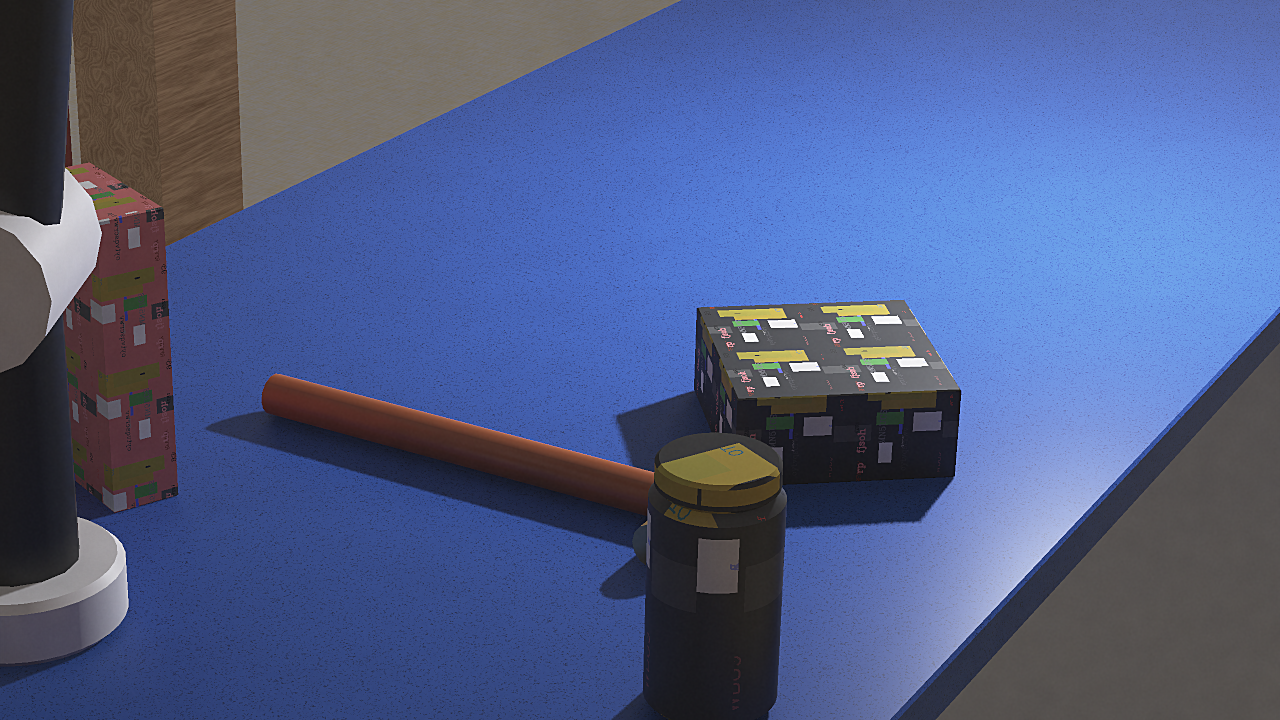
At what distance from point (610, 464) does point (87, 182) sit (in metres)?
0.330

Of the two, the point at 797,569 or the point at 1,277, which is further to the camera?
the point at 797,569

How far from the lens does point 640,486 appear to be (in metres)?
1.492

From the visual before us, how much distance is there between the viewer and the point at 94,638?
1354mm

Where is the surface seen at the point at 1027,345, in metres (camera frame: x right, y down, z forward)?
(0.252, -0.009, 1.743)

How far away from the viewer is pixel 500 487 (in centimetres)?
153.5

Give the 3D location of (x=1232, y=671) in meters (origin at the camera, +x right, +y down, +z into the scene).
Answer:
(0.630, 0.331, 2.846)

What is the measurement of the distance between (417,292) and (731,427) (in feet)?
1.116

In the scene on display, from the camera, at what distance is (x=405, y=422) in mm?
1561

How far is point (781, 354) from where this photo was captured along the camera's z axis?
1.579 metres

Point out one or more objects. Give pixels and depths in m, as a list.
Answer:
- hammer [464, 445]: 1.542 m
- box [830, 388]: 1.536 m

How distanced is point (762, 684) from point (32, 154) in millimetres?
429

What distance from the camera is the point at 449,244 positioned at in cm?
188.4

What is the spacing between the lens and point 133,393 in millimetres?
1475

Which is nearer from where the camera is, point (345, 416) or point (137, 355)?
point (137, 355)

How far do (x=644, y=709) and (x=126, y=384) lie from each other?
360mm

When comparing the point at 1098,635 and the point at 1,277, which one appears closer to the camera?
the point at 1,277

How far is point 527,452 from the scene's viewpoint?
5.004ft
